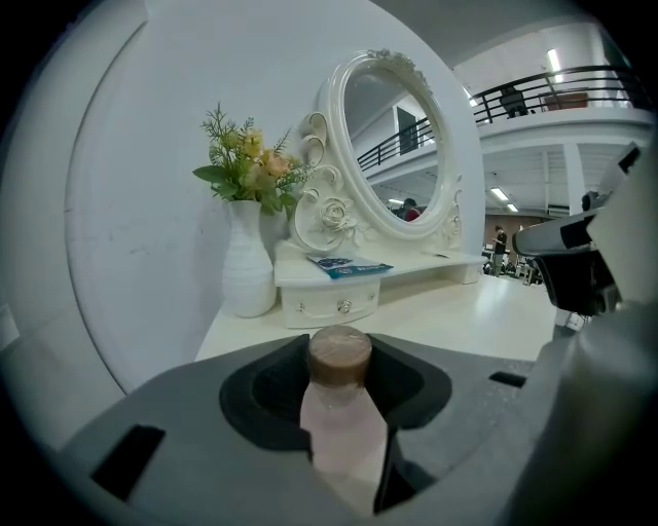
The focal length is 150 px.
[request] How long would a straight line from the point at x=396, y=147 to the point at x=227, y=260 be in meters? Just the number.
[reply] 4.82
[request] So how far away from us is the point at x=269, y=257 in this picture in meters? Just the number.
[reply] 0.30
[request] what is distance of the point at x=335, y=231 to the camera
Measure in meters. Just the number.
[reply] 0.33
[request] depth from camera for the point at x=187, y=222
Measure in meters. Just the number.
[reply] 0.25
[request] How far into the scene is the point at x=211, y=267, counting from the camera in meters? Just the number.
[reply] 0.29
[request] Give me the range from the camera to the point at x=396, y=147. Measure in meters. Just the number.
[reply] 3.42
